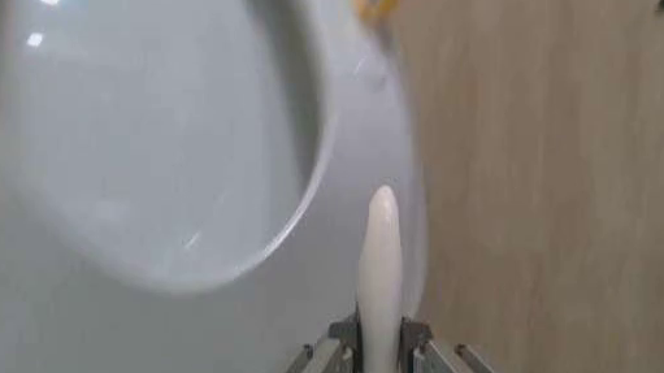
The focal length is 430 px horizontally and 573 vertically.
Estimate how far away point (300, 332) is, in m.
0.29
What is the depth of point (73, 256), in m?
0.19
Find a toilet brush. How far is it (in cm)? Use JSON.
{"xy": [380, 263], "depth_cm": 18.1}
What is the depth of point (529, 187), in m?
0.57
